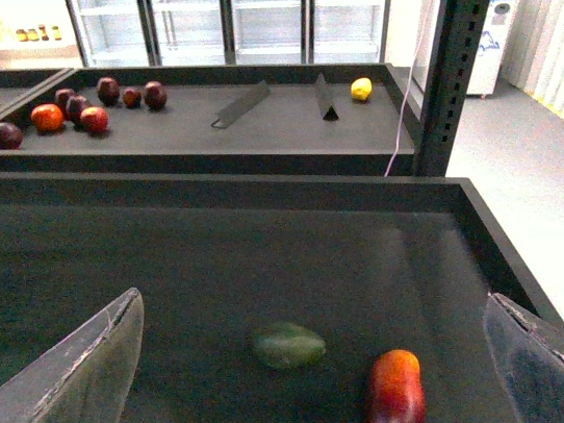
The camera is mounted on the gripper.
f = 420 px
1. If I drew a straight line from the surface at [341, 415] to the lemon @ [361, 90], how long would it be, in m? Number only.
1.123
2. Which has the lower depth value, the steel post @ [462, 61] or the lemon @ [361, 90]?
steel post
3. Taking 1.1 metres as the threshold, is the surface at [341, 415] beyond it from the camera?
no
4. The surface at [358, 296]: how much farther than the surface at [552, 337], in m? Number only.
0.574
